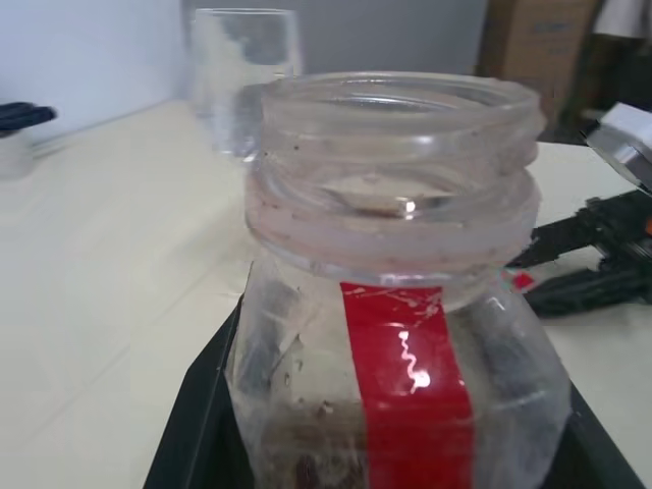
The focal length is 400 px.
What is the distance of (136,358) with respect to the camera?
0.753ft

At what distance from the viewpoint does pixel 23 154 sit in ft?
1.462

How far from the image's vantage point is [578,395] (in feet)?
0.227

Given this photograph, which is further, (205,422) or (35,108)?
(35,108)

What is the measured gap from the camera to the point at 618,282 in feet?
0.760

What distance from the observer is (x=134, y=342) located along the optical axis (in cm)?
24.0

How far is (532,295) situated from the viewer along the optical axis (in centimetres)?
24.0

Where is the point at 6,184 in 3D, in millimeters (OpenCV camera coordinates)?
(-343, -68, 424)

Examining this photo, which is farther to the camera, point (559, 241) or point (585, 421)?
point (559, 241)

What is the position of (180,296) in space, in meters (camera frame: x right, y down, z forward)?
(-0.100, 0.034, 0.276)

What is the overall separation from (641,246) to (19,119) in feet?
1.932

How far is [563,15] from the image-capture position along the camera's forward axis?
33.13 inches

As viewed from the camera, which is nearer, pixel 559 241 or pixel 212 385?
pixel 212 385

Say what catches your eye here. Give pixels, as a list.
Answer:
- bottle [397, 337]
- glass [242, 76]

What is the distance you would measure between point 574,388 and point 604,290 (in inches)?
8.03

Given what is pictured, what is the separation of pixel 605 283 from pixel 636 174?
6.5 centimetres

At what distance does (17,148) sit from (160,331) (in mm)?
346

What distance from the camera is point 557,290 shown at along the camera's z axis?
23.8 centimetres
